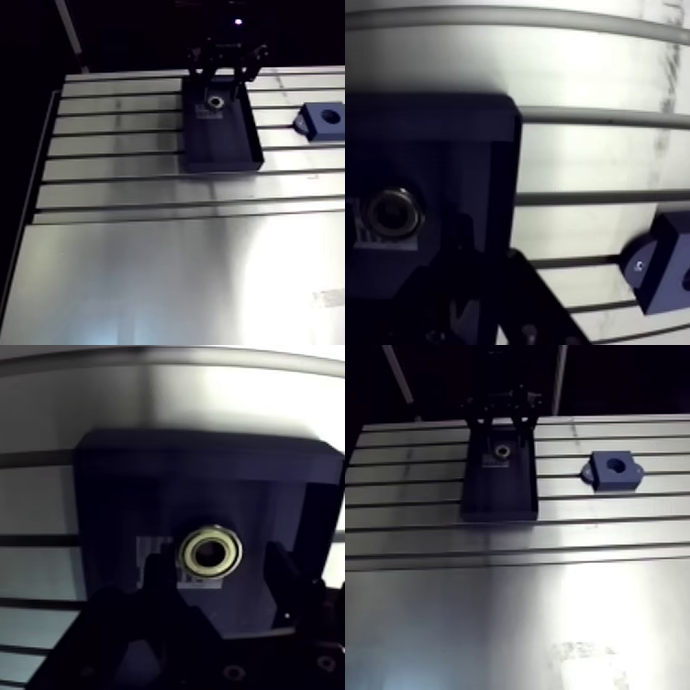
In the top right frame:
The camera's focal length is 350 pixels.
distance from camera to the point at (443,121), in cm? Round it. 14 cm
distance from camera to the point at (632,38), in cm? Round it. 17 cm
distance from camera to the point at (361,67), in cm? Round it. 15 cm
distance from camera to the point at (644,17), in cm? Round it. 16 cm
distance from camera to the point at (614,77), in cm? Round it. 18 cm
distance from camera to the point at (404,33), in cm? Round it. 15 cm
